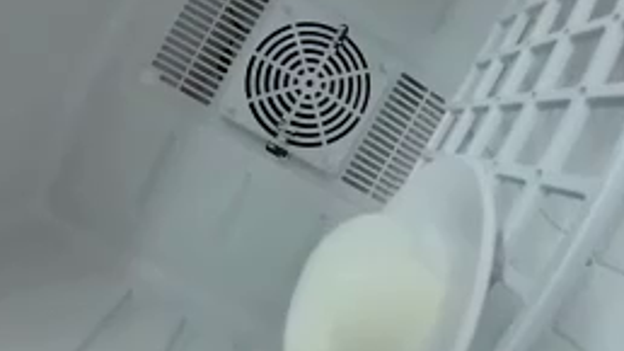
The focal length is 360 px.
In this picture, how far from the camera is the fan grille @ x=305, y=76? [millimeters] About 229 mm.
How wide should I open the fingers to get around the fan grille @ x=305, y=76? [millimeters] Somewhere near 82 mm.
